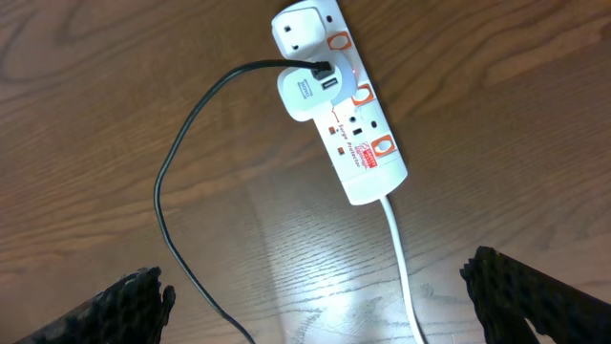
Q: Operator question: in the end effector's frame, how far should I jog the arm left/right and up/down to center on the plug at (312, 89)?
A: right by 0.8 cm, up by 2.3 cm
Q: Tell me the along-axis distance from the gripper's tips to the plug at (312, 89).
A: around 20.7 cm
